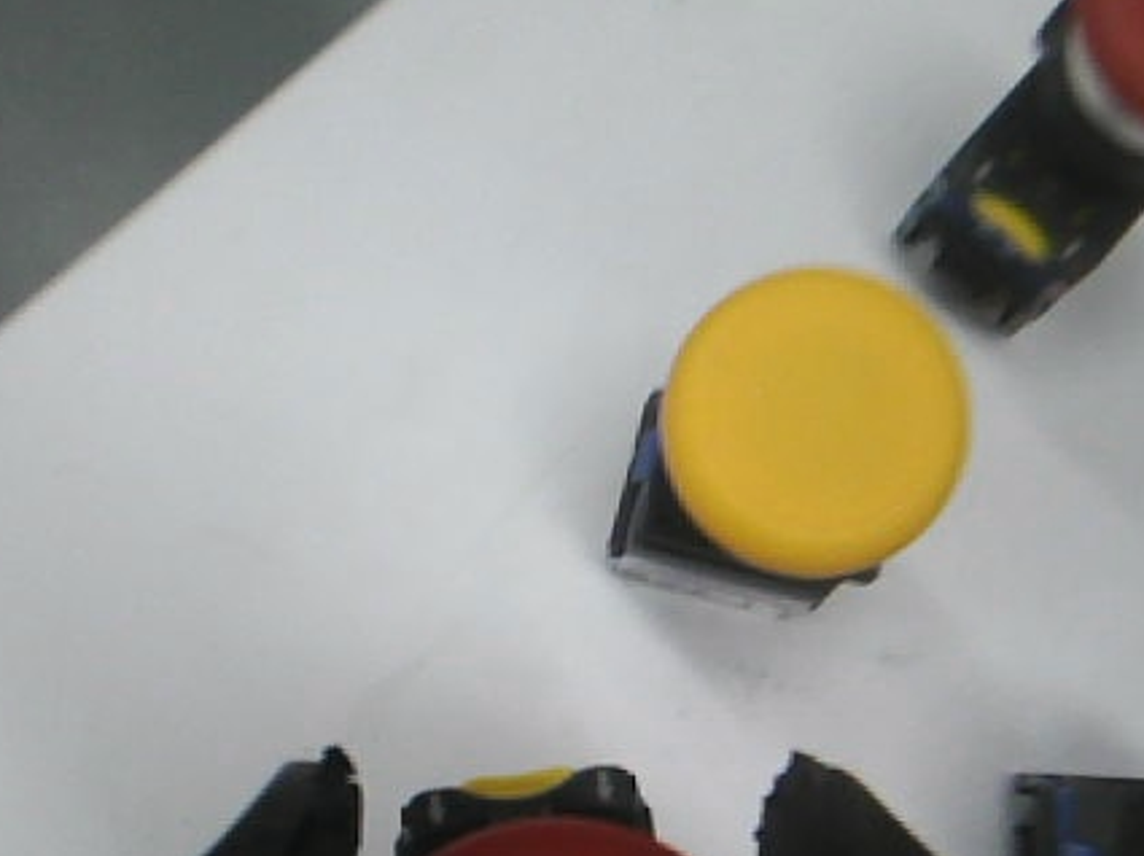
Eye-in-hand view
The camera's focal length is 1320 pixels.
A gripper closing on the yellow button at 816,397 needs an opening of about 3.8 centimetres.
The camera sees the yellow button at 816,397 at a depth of 16.1 centimetres.
